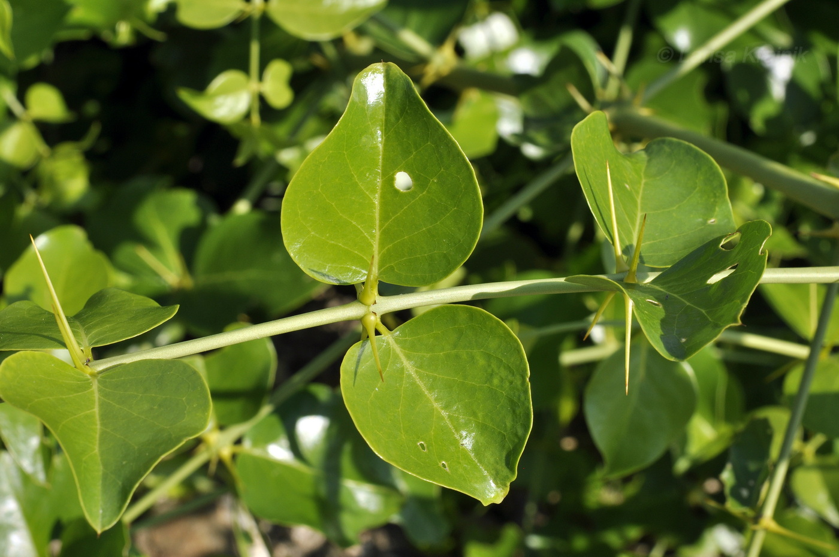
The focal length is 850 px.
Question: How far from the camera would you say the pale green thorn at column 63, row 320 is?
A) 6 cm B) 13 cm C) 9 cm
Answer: B

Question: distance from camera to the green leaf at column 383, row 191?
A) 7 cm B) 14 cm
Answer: B

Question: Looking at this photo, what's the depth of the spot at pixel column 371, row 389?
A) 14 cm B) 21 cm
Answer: A

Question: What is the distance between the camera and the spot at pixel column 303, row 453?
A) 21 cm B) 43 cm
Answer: A

